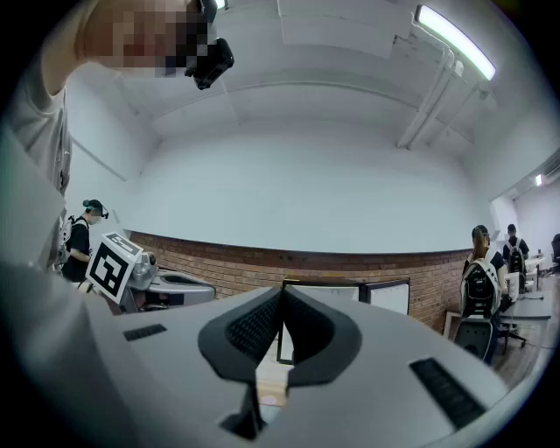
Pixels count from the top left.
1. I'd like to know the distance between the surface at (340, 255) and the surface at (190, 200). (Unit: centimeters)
Around 152.6 cm, point to point.
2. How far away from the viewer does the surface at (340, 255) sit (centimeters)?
The camera is 103.7 cm from the surface at (340, 255).
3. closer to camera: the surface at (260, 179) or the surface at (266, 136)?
I'd say the surface at (260, 179).
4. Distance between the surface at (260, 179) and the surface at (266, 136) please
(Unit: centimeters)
Around 63.0 cm.
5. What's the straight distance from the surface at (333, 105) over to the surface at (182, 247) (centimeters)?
Around 236.5 cm.
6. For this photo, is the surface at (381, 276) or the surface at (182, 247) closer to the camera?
The surface at (381, 276), by the look of it.
